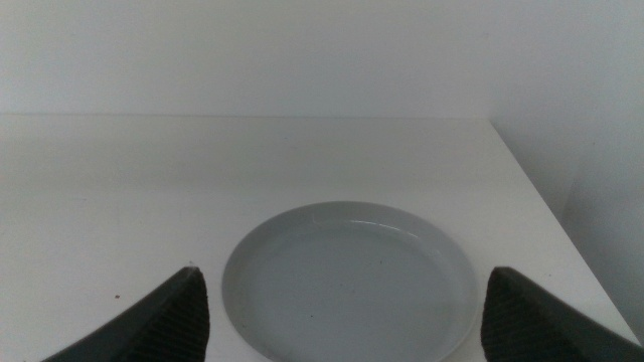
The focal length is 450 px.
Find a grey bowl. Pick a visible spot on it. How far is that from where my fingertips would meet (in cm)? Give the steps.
Where the fingertips would meet: at (347, 301), depth ≈ 11.9 cm
Grey bowl: at (350, 280), depth ≈ 35.5 cm
Ahead = object depth - fingertip depth = 35.5 - 11.9 = 23.6 cm
Right of the fingertips ≈ 1.6 cm
Down from the fingertips ≈ 4.7 cm
Total distance = √(ahead² + right² + down²) = √(23.6² + 1.6² + 4.7²) = 24.1 cm
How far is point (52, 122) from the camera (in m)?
0.583
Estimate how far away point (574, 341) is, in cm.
8.0
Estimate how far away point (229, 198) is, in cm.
45.3
